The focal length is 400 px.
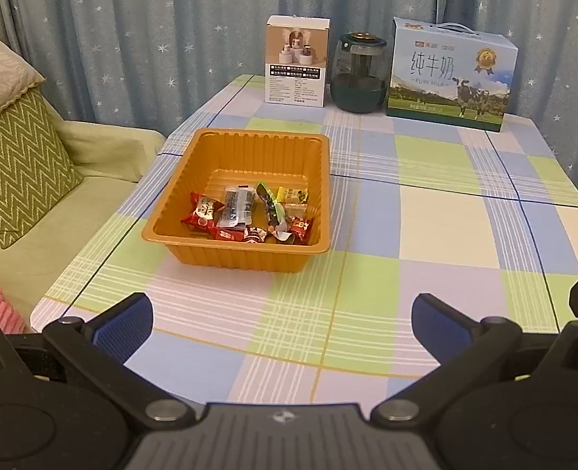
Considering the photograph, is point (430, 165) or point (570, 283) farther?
point (430, 165)

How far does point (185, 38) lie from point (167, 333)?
920 millimetres

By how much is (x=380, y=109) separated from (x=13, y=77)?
102.9cm

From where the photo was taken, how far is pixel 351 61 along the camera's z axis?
2.493 feet

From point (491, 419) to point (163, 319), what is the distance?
0.407 m

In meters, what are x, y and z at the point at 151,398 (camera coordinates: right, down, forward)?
(-0.025, 0.030, 0.065)

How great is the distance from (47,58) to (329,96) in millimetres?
1023

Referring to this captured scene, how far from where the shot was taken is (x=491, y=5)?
745 millimetres

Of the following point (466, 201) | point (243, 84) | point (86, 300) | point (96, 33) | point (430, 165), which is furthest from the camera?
point (96, 33)

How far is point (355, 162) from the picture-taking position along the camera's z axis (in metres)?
0.669

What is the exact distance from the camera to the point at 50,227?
998mm

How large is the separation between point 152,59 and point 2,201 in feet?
2.029

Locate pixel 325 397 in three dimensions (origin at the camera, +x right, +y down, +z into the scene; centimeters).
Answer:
(3.5, 15.6, 35.7)

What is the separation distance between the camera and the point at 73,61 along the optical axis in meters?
1.143

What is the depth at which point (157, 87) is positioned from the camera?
112.8cm

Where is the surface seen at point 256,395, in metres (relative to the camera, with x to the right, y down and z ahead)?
(-0.030, 0.155, 0.358)

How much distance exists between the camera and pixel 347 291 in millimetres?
459

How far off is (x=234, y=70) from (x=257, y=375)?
921mm

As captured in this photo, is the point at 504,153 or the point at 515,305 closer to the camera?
the point at 515,305

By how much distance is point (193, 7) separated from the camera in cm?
94.6

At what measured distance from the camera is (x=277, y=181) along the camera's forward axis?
24.58 inches

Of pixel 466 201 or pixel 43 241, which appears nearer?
pixel 466 201

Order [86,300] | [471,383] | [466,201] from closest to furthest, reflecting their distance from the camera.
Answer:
[471,383] < [86,300] < [466,201]
